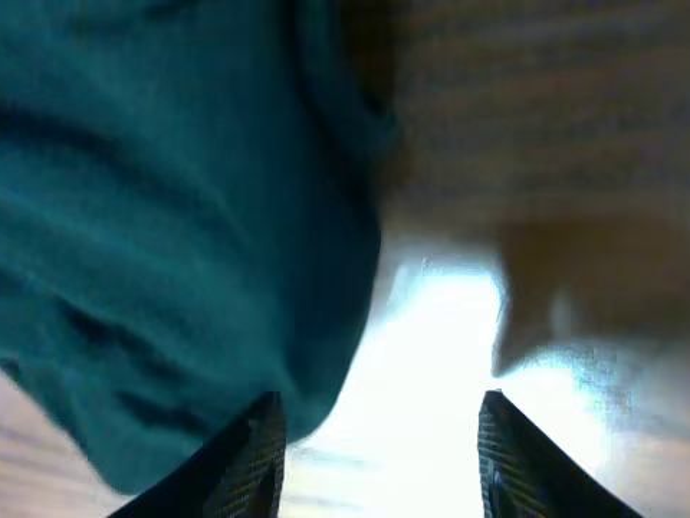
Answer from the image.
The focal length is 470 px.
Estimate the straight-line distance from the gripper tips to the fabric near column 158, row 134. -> ~7.2 cm
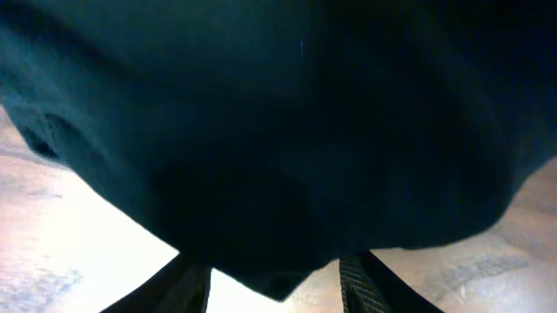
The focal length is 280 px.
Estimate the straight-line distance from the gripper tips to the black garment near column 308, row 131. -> ~4.4 cm
